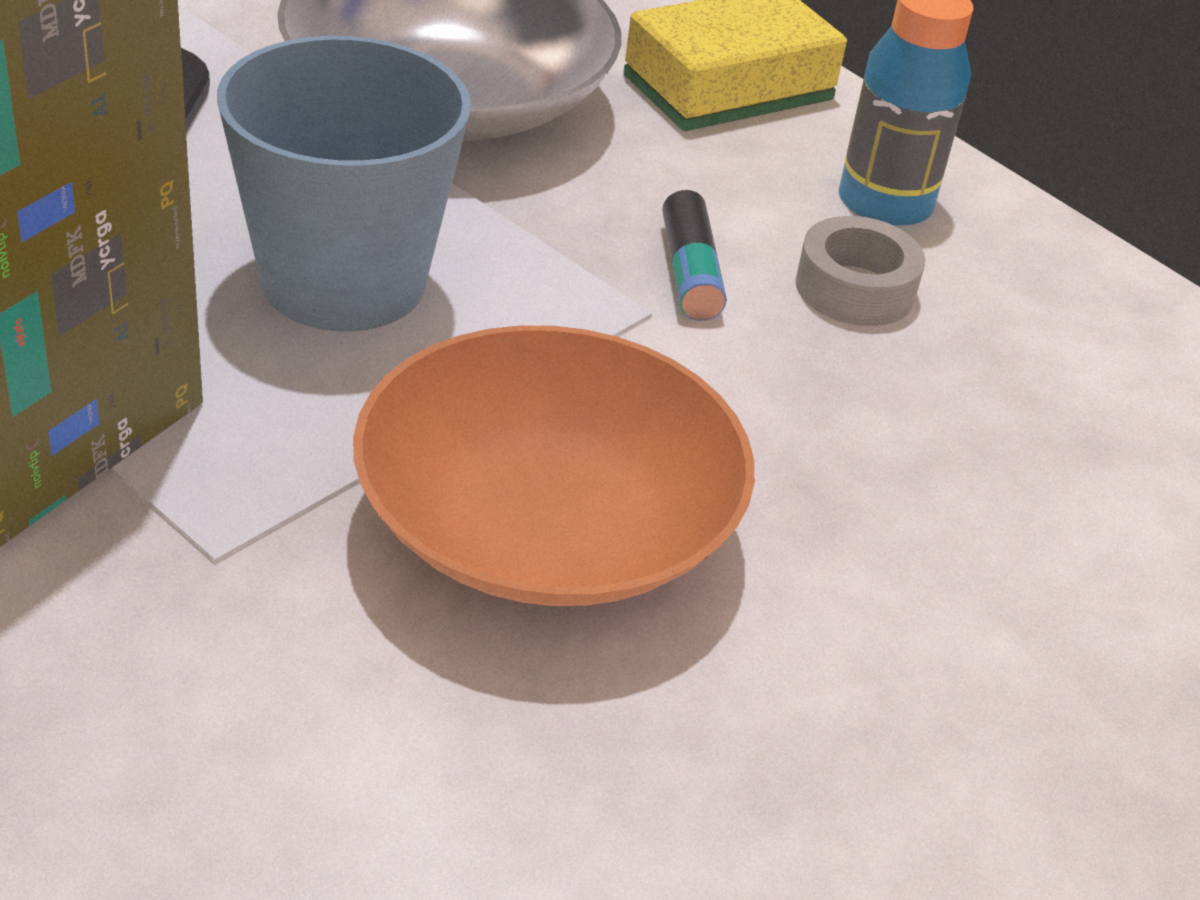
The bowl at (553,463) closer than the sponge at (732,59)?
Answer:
yes
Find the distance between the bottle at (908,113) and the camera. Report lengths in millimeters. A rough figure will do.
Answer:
702
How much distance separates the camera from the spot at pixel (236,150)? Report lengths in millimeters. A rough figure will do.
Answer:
597
